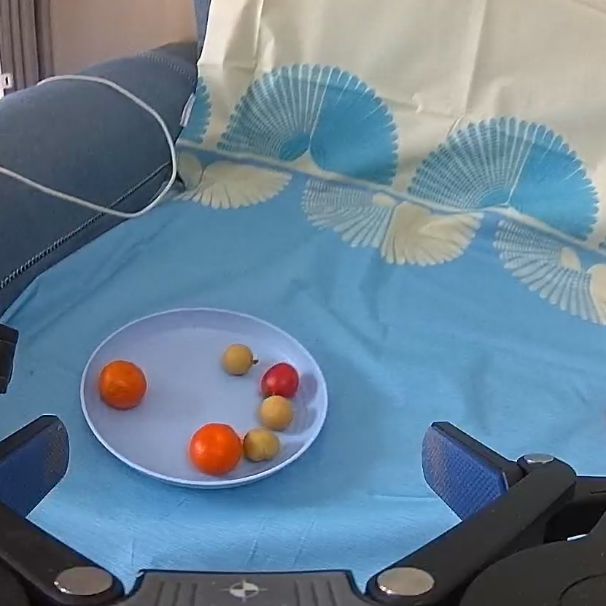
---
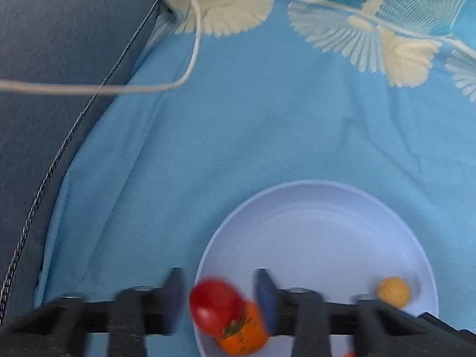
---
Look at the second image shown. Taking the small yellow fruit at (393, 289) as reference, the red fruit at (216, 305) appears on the left side in the photo.
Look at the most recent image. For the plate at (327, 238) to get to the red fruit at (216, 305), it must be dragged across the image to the left.
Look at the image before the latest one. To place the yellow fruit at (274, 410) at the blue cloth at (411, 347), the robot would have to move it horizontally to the right in the image.
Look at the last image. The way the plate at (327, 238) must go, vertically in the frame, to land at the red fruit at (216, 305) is down.
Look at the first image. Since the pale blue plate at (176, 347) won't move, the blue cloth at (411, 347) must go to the left in the image to meet it.
